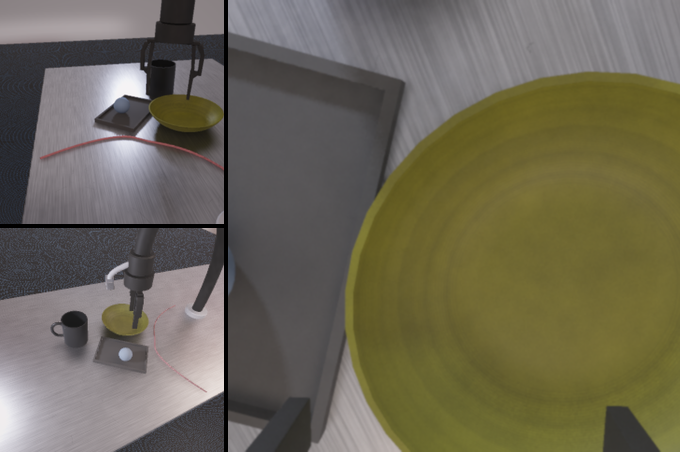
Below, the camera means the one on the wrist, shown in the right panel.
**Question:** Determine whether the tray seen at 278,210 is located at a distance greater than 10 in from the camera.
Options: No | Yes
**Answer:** No

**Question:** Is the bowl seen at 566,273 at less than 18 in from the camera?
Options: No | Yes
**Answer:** Yes

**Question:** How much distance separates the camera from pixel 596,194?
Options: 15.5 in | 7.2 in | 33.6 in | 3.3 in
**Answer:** 7.2 in

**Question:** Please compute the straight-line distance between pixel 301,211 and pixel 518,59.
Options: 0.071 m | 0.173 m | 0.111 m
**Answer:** 0.111 m

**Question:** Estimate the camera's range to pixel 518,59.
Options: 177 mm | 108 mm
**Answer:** 177 mm

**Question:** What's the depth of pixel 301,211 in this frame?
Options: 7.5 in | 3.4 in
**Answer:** 7.5 in

